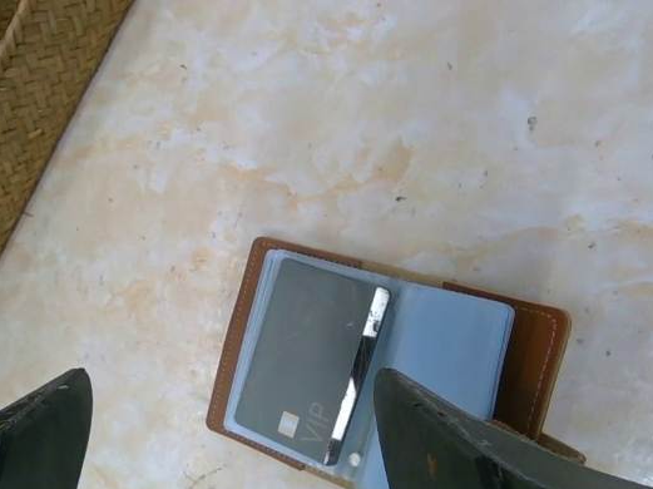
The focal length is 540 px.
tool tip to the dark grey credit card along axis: 2.4 inches
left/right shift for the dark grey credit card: right by 1.1 inches
